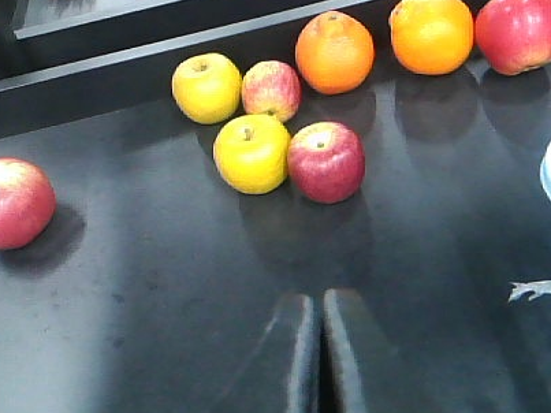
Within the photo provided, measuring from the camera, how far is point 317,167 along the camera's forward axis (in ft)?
2.090

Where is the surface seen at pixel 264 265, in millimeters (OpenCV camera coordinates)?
(-10, 57, 647)

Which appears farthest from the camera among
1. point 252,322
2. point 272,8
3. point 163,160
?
point 272,8

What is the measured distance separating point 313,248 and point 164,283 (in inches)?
5.76

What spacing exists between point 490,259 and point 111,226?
0.386 m

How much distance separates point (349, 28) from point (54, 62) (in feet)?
1.359

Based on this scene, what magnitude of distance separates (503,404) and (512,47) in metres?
0.373

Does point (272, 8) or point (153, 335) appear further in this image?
point (272, 8)

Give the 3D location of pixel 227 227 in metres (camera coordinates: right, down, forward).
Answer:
(-0.048, 0.022, 0.689)

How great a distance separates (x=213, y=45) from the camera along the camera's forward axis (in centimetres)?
80.5

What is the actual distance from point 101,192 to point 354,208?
287 mm

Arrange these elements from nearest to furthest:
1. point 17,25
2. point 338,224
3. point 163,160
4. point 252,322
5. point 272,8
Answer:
point 252,322 < point 338,224 < point 163,160 < point 272,8 < point 17,25

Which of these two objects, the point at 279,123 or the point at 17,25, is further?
the point at 17,25

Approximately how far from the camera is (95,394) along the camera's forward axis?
0.598 meters

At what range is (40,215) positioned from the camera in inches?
27.93

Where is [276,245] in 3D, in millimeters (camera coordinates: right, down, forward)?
(1, 38, 660)

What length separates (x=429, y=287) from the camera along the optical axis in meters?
0.591

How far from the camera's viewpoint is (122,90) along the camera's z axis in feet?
2.759

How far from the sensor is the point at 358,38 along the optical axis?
0.742 m

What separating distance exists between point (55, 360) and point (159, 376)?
4.07 inches

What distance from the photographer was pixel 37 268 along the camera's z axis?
0.708 m

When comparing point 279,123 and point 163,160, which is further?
point 163,160

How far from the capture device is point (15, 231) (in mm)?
693
